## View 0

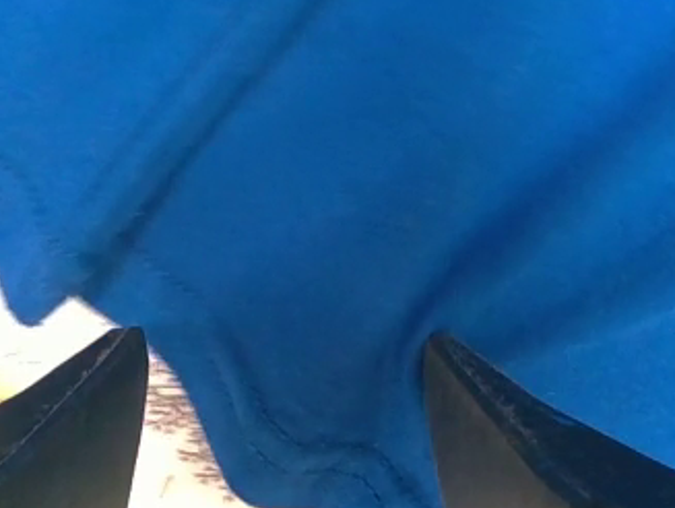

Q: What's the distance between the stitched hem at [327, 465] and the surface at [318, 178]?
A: 6.4 cm.
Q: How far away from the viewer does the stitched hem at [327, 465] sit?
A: 16.8 cm.
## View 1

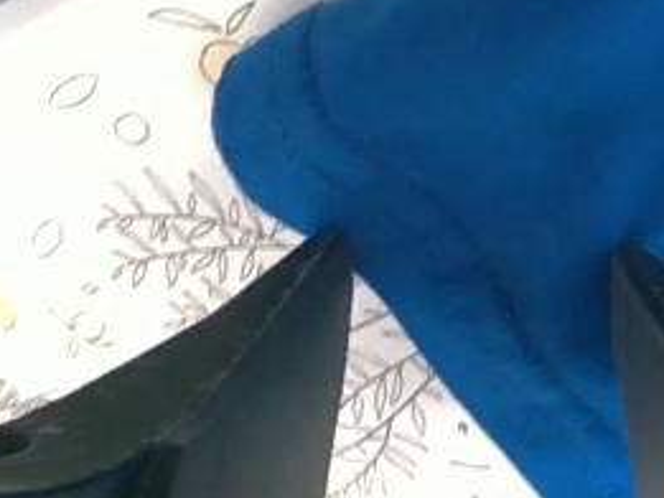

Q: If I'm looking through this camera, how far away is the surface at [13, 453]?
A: 7.7 cm.
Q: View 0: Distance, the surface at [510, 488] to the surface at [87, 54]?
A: 9.3 cm.
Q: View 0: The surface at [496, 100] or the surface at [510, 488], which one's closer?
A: The surface at [510, 488].
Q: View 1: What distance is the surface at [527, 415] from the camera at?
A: 16.5 cm.
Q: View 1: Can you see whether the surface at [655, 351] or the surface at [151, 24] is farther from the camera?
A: The surface at [151, 24].
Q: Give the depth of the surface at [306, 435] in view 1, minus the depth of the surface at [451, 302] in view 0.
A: -2.4 cm.
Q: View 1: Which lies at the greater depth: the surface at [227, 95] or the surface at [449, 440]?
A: The surface at [449, 440].
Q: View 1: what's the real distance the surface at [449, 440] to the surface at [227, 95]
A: 7.3 cm.
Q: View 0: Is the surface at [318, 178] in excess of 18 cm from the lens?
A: No.
